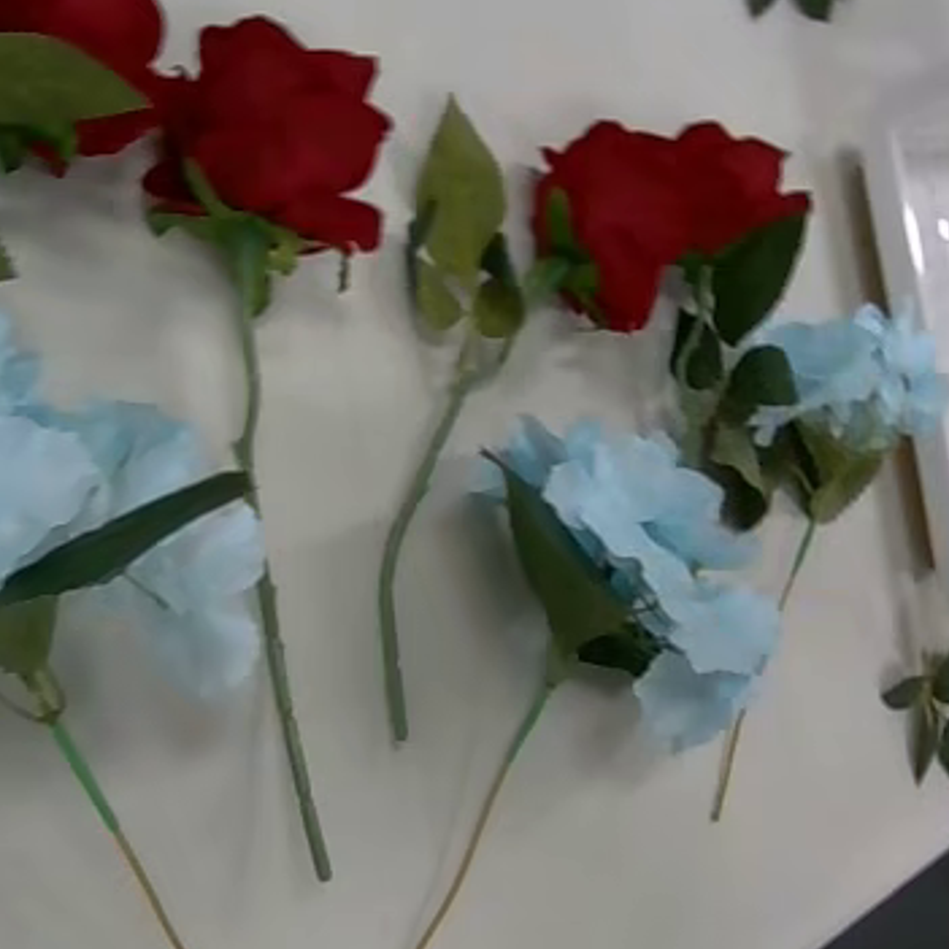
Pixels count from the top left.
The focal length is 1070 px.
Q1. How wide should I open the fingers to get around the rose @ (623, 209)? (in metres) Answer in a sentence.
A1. To fit around the rose @ (623, 209), the fingers should spread 0.070 m.

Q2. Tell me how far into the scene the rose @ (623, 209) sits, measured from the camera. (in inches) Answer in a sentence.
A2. The camera is separated from the rose @ (623, 209) by 18.7 in.

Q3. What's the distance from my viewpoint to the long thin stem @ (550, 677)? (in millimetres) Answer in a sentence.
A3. From the viewpoint of this photo, the long thin stem @ (550, 677) is 513 mm away.

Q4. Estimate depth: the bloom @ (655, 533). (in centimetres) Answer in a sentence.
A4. In this image, the depth of the bloom @ (655, 533) is roughly 44.5 cm.

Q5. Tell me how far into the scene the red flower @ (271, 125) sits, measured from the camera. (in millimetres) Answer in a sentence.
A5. From the viewpoint of this photo, the red flower @ (271, 125) is 352 mm away.

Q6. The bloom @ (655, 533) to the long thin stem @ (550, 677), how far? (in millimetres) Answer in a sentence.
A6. A straight line from the bloom @ (655, 533) to the long thin stem @ (550, 677) would be 98 mm long.

